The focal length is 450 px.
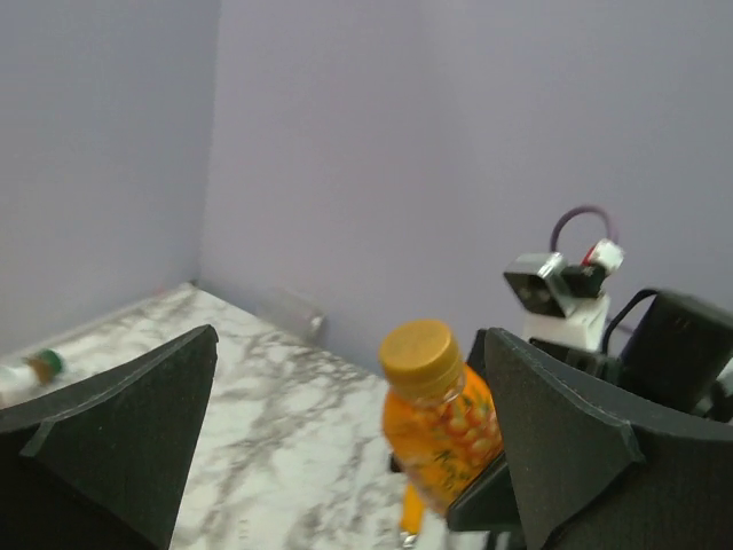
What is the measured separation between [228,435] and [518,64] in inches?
26.08

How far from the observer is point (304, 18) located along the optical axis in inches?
28.42

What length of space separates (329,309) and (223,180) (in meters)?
0.34

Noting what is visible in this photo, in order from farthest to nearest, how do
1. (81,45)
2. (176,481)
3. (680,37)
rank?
(81,45) > (680,37) > (176,481)

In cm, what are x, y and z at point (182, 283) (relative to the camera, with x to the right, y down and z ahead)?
(-40.6, 0.6, 96.8)

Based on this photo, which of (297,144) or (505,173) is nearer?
(505,173)

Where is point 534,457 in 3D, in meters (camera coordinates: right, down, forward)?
(0.039, 0.042, 0.105)

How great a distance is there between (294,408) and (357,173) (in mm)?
407

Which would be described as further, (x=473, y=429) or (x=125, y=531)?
(x=473, y=429)

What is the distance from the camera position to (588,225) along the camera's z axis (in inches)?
25.72

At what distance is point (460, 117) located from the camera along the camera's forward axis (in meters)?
0.67

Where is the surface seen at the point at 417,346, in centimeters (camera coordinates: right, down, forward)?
(2.2, 3.0, 20.8)

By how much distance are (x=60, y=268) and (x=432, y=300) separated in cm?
60.9

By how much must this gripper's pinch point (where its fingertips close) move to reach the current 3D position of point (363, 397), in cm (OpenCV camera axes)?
(-0.5, 18.4, 63.6)

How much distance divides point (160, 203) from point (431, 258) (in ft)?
1.68

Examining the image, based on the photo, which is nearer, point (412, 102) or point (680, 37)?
point (680, 37)

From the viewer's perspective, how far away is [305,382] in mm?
783

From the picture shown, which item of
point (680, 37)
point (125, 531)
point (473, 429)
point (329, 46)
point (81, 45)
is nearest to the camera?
point (125, 531)

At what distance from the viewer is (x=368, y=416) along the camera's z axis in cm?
74.4

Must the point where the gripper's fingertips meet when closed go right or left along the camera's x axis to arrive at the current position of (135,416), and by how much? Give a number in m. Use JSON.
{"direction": "left", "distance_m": 0.045}

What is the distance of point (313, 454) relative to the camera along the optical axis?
2.124 ft

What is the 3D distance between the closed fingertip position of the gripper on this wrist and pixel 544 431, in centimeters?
6.9

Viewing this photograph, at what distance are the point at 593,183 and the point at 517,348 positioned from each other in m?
0.60

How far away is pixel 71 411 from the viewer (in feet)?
0.26

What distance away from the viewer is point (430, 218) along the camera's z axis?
74.9cm

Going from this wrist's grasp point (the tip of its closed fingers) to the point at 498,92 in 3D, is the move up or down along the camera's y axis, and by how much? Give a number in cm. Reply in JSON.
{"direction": "up", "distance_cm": 28.9}

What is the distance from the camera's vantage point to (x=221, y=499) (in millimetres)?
552
